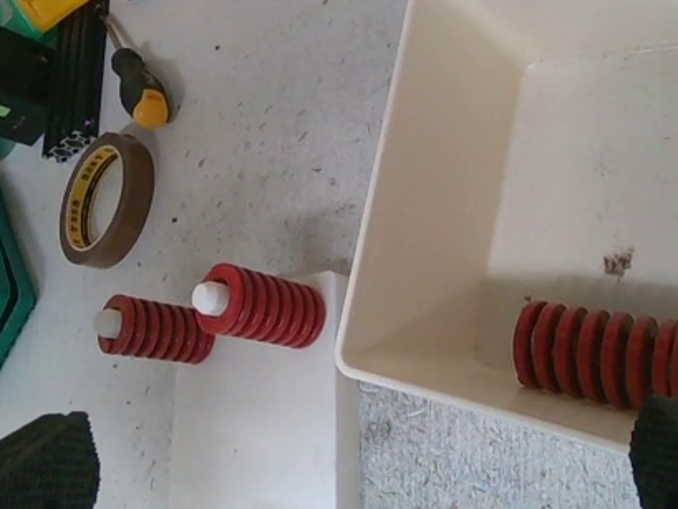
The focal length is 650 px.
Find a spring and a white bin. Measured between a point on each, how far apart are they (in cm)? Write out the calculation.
Spring: pixel (241, 302), depth ≈ 26.0 cm
White bin: pixel (579, 111), depth ≈ 24.8 cm
Offset in the image plane ≈ 15.2 cm
Depth offset = 26.0 − 24.8 = 1.2 cm
Distance = √(offset in the image plane² + depth offset²) = √(15.2² + 1.2²) = 15.2 cm
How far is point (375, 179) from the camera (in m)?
0.22
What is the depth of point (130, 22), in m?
0.54
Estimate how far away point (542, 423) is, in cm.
15.9
